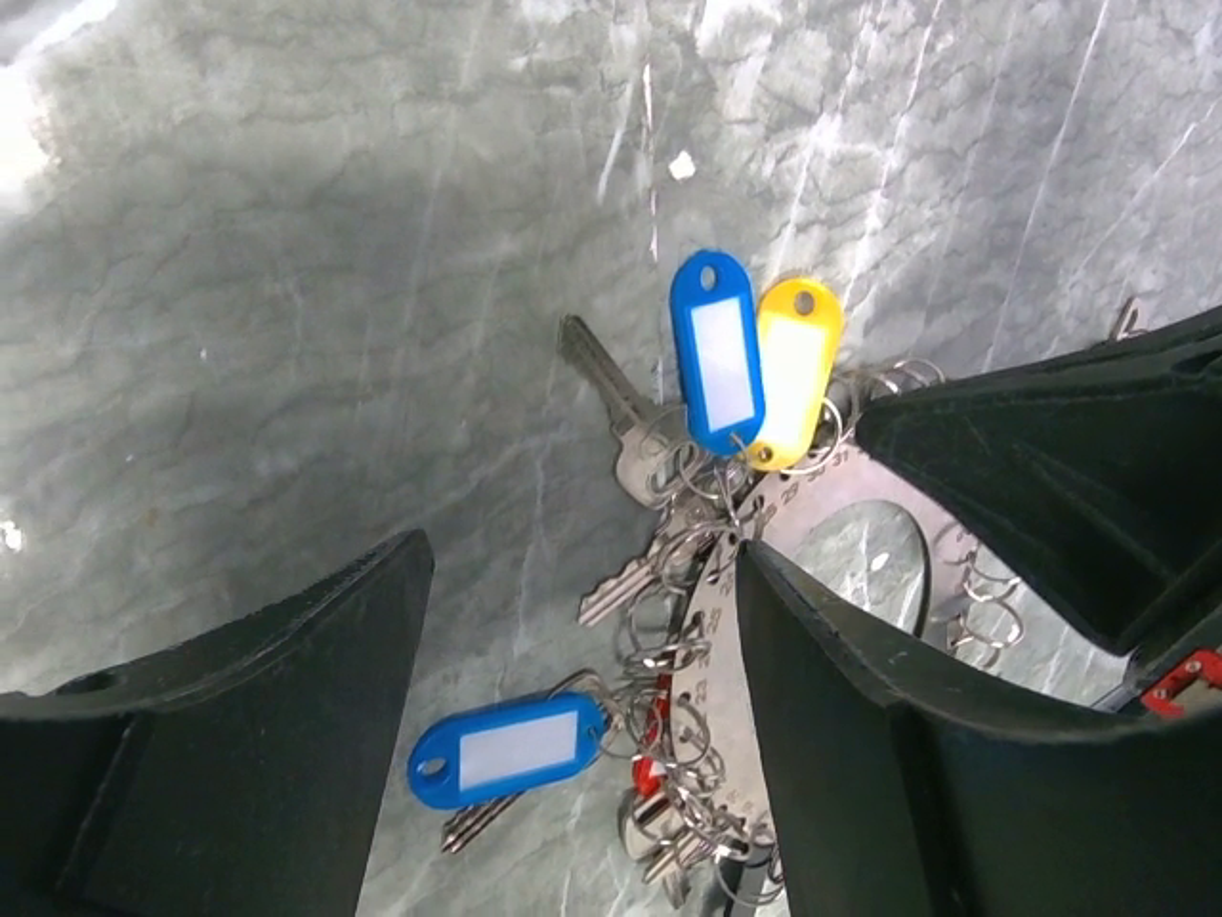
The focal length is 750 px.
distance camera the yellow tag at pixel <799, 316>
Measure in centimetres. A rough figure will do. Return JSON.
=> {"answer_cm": 19}
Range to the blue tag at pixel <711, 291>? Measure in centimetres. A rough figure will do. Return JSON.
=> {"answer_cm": 17}
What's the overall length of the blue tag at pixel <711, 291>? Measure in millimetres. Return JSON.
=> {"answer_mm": 49}
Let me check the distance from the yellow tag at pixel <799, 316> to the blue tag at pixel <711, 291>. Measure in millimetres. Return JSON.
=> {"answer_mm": 28}
